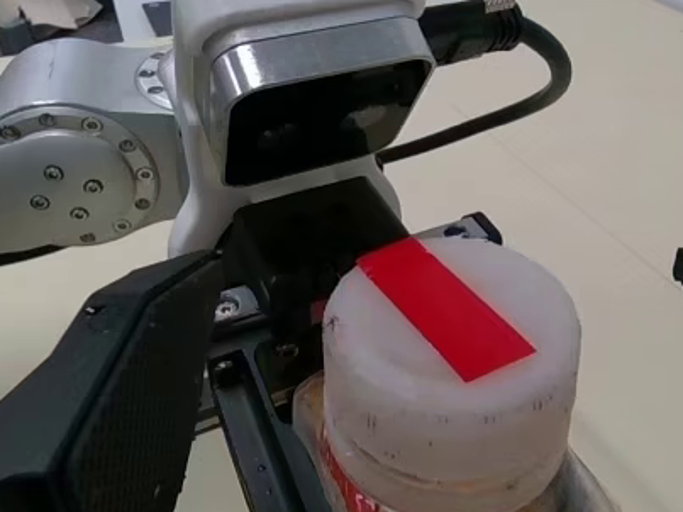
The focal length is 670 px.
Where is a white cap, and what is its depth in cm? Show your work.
Location: (444, 448)
Endpoints: (326, 379), (575, 379)
Apparent span = 575 − 326 = 249 px
Real span ≈ 3.7 cm
Distance from the camera = focal length × real span / apparent span = 670 × 3.7 / 249 = 10.0 cm
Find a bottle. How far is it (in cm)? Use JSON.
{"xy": [466, 504], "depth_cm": 9.7}
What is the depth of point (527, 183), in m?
0.471
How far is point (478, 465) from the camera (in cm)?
9.3
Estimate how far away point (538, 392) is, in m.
0.092
